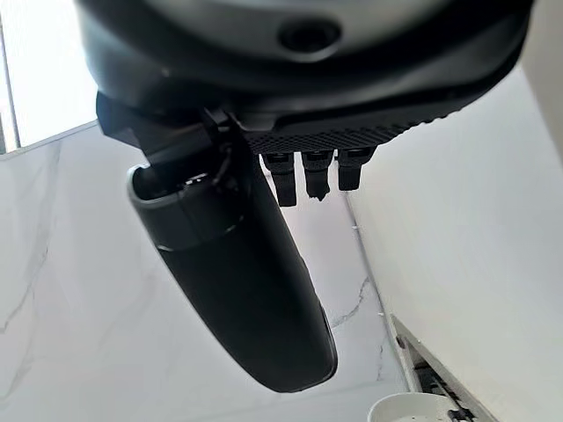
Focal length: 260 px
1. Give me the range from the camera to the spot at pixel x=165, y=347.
The spot at pixel x=165, y=347 appears at a camera distance of 0.660 m.
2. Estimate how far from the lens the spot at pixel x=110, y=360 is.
Relative to the camera, the spot at pixel x=110, y=360 sits at a depth of 0.679 m.
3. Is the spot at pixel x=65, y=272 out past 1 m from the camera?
No
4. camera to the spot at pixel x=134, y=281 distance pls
The distance from the camera to the spot at pixel x=134, y=281 comes out to 0.677 m.
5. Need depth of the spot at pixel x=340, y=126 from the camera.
The distance between the lens and the spot at pixel x=340, y=126 is 0.065 m.
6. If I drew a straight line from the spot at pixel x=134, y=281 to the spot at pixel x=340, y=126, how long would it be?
The vector from the spot at pixel x=134, y=281 to the spot at pixel x=340, y=126 has a length of 0.745 m.
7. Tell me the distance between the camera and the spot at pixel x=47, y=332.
Along the camera's viewing axis, the spot at pixel x=47, y=332 is 0.706 m out.
